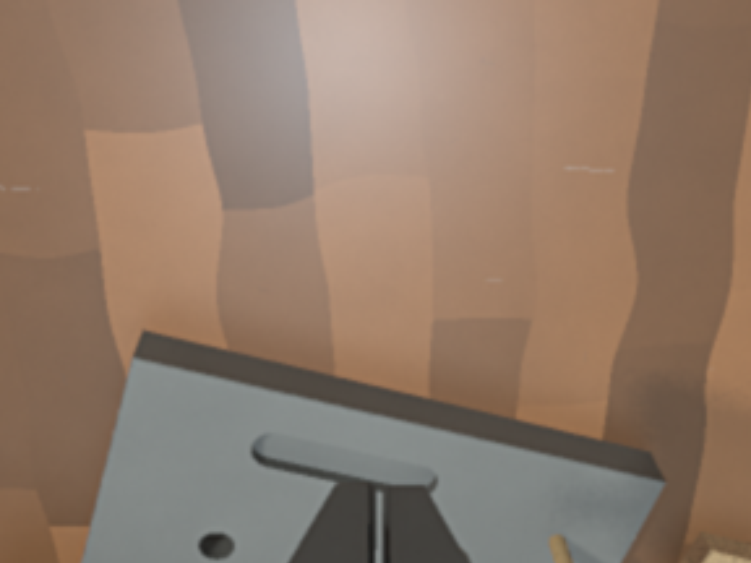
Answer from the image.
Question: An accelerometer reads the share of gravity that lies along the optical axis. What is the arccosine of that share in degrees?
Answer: 28

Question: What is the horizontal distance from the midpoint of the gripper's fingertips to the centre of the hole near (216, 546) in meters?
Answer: 0.143

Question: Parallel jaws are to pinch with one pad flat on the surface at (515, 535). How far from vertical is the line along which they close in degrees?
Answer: 0

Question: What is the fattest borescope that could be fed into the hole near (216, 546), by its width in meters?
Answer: 0.013

